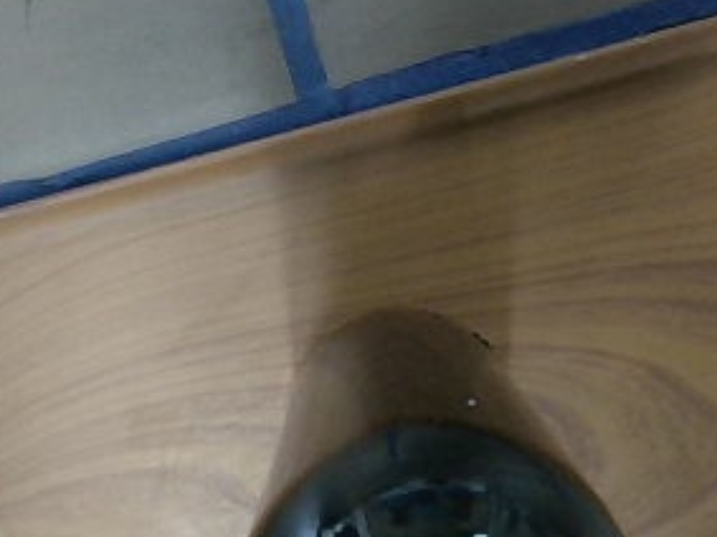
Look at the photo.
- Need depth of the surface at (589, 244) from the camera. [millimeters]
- 359 mm
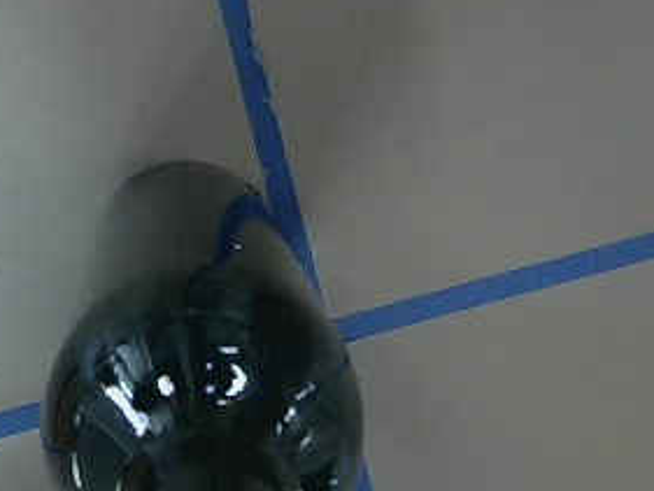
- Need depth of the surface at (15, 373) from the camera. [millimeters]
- 384 mm
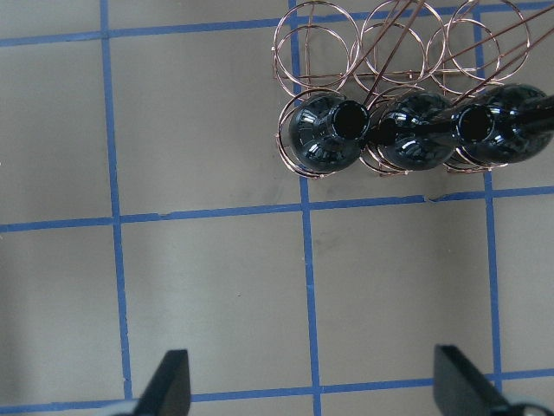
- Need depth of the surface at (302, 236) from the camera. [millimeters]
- 519 mm
